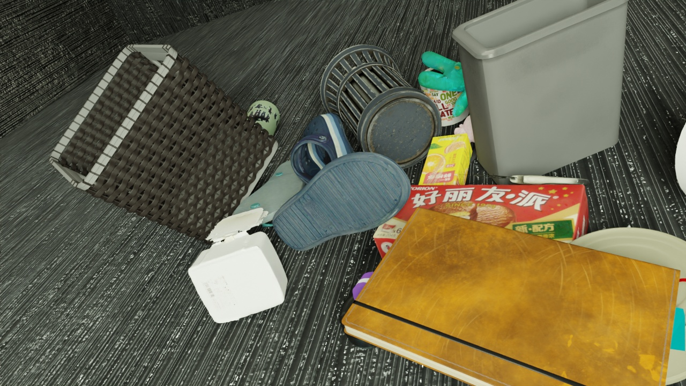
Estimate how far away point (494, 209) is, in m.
0.577
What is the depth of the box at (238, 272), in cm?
69.6
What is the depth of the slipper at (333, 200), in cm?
68.3
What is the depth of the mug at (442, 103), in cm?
91.2
